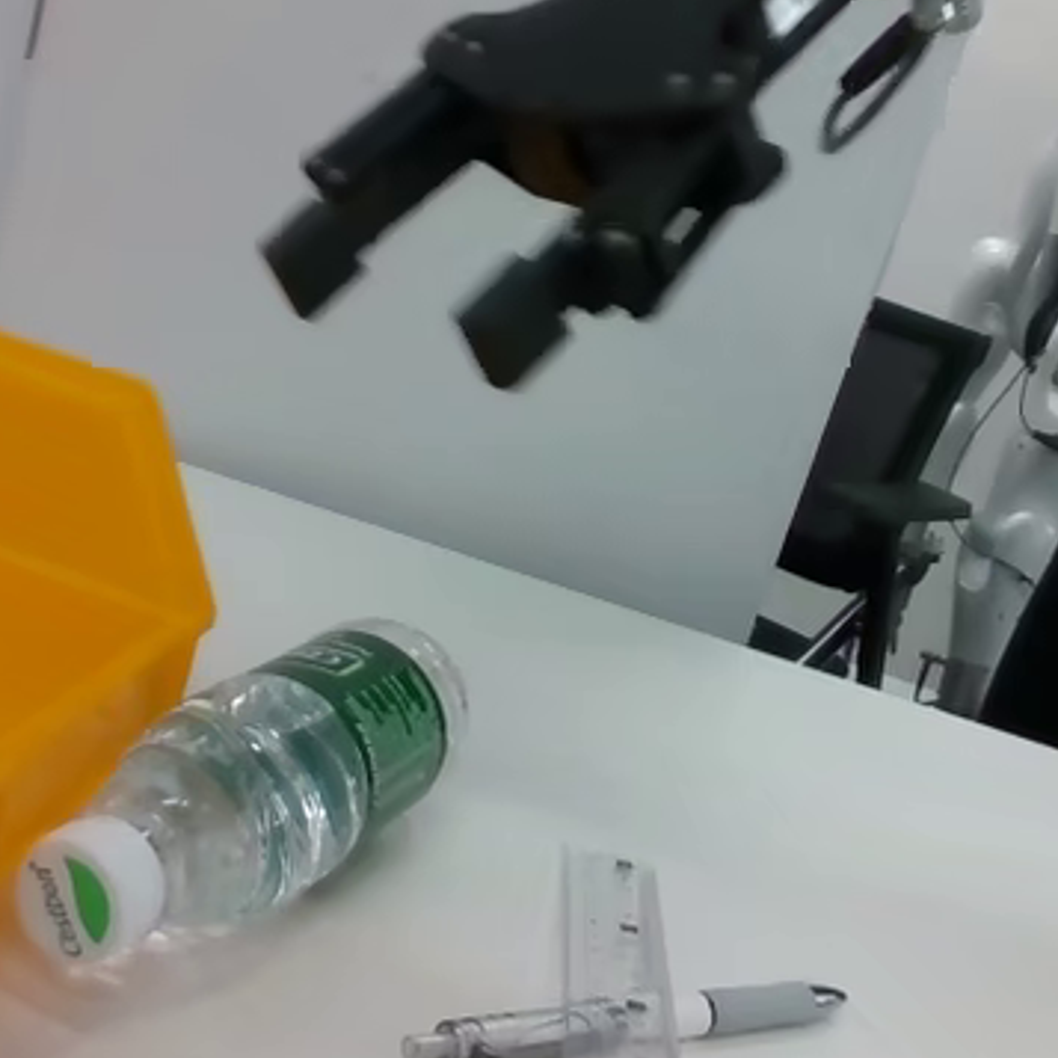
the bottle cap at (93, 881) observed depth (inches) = 16
